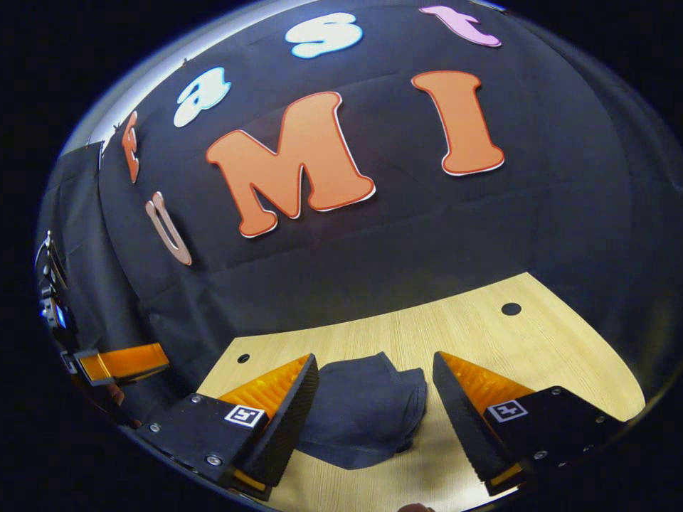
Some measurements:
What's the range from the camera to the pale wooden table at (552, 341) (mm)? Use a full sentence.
The pale wooden table at (552, 341) has a depth from the camera of 280mm.
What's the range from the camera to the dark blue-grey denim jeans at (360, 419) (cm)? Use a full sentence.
The dark blue-grey denim jeans at (360, 419) has a depth from the camera of 30.2cm.
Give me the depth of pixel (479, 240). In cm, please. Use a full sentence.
The estimated depth of pixel (479, 240) from the camera is 48.7cm.
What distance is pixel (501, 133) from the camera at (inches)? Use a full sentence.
The distance between the lens and pixel (501, 133) is 13.6in.
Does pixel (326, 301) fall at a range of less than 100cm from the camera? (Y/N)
Y.
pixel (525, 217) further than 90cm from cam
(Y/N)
N.
